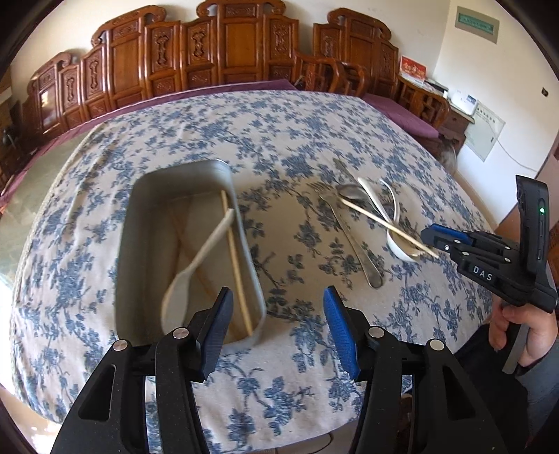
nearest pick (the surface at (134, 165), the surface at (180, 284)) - The surface at (180, 284)
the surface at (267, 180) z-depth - 30.8 cm
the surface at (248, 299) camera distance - 20.1 cm
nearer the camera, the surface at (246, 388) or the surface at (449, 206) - The surface at (246, 388)
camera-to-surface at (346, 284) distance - 22.1 cm
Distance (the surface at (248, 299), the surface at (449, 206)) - 41.5 cm
